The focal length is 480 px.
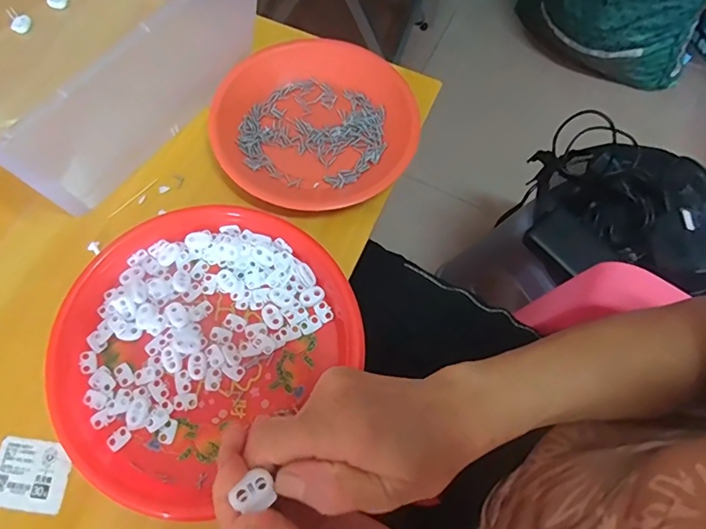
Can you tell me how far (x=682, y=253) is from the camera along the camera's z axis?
0.620 meters

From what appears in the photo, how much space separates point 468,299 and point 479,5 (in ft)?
3.141

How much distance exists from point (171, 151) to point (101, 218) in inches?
3.62

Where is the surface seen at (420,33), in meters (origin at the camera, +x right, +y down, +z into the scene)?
(0.152, -0.538, 1.141)

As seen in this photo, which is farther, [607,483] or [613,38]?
[613,38]

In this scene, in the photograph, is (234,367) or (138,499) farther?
(234,367)

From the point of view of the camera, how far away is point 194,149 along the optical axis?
45.7cm

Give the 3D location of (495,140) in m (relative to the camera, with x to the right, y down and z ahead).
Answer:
(0.330, -0.292, 1.170)

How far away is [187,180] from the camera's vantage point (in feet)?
1.470

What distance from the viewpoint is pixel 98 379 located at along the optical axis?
0.370 metres

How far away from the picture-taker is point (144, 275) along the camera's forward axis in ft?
1.331

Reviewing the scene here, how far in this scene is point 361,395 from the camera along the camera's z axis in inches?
9.82

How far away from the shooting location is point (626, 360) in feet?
1.052

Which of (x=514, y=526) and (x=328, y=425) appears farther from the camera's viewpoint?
(x=514, y=526)

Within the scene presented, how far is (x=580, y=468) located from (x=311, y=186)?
30.8cm

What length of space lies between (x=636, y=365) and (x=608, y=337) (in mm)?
25

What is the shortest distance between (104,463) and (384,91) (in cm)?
41.1

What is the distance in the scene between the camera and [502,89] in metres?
1.151

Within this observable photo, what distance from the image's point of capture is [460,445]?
263mm

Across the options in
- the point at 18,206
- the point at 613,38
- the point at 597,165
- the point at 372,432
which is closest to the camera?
the point at 372,432

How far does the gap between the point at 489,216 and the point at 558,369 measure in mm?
715

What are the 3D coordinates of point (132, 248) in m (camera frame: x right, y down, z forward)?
(-0.193, -0.014, 0.406)

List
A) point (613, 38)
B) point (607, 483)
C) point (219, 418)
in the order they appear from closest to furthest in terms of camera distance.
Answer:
point (607, 483) < point (219, 418) < point (613, 38)
